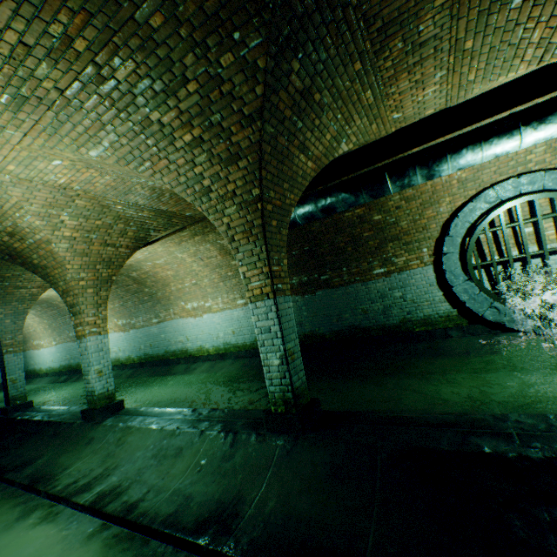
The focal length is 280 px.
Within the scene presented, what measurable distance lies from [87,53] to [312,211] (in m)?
4.40

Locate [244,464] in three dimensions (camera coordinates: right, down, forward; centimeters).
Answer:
(-44, 236, 353)

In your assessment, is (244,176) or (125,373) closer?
(244,176)

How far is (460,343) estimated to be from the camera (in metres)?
6.71

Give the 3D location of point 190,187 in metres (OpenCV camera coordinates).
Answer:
(-1.24, -1.27, 3.89)

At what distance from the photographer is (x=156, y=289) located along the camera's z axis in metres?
12.1

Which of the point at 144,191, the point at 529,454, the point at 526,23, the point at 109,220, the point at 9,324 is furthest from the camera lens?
the point at 9,324

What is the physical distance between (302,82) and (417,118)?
2.80 metres

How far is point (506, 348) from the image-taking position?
6.07 metres

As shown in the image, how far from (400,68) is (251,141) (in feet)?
7.28

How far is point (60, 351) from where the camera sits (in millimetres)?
17266

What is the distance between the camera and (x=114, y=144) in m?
3.58

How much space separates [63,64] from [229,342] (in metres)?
9.26

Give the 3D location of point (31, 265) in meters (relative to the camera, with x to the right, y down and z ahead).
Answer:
(-5.52, -0.30, 6.23)

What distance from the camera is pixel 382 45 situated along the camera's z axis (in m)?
3.20

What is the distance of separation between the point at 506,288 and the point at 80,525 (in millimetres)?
8746

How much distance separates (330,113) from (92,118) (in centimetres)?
298

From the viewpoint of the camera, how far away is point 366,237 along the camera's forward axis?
788cm

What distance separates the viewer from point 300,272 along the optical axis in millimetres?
9062

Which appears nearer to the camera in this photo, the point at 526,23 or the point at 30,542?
the point at 526,23

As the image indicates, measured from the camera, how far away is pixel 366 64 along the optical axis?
3408mm

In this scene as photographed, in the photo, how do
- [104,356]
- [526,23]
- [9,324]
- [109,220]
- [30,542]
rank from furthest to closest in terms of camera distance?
[9,324] → [104,356] → [109,220] → [30,542] → [526,23]

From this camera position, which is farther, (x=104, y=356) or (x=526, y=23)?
(x=104, y=356)
